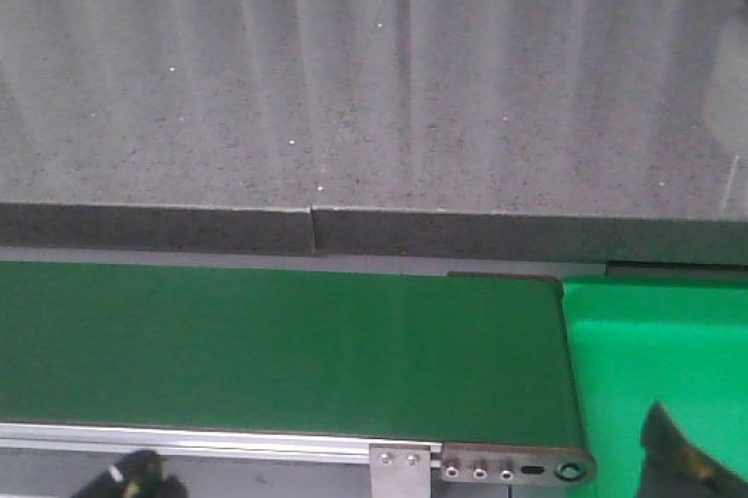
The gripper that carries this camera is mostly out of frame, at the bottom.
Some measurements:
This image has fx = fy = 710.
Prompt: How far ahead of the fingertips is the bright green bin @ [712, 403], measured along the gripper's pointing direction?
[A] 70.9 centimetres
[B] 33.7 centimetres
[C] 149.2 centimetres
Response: B

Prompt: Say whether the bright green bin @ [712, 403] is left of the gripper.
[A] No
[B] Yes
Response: A

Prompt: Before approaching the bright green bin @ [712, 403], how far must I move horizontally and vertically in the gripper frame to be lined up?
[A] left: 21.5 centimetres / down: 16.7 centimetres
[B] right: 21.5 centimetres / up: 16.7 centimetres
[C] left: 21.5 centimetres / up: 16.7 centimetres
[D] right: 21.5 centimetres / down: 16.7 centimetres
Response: D

